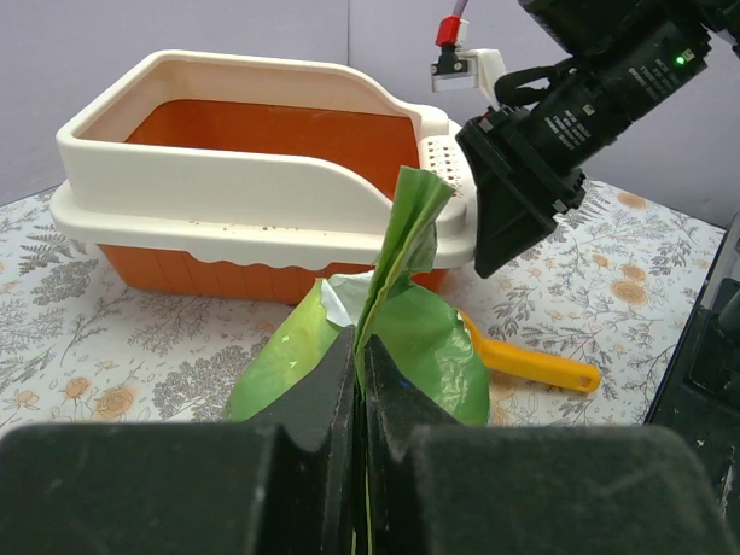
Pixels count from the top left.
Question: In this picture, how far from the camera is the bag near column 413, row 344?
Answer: The depth is 18cm.

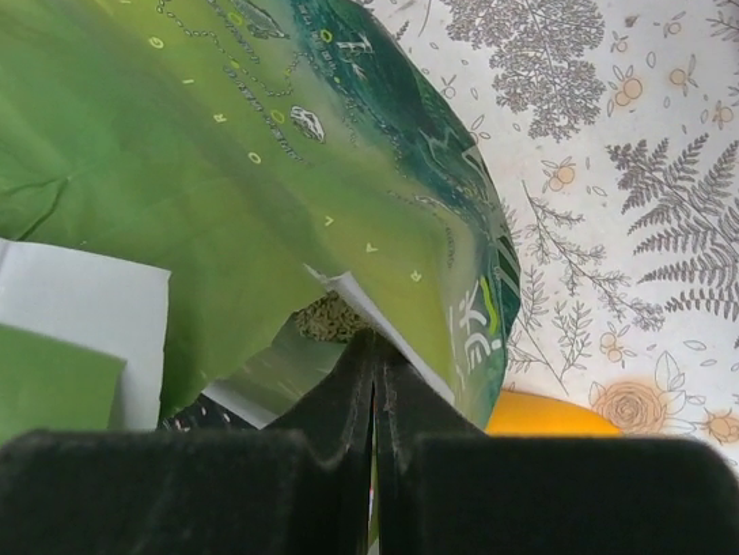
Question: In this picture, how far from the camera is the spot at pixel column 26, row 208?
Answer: The depth is 8cm.

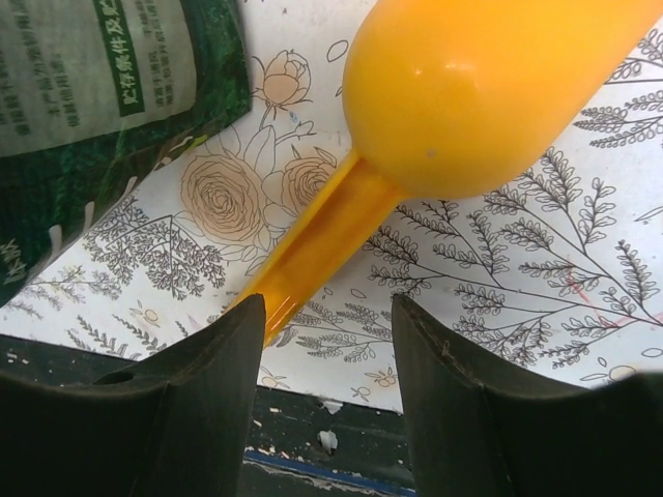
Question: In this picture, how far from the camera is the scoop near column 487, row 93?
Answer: The depth is 9cm.

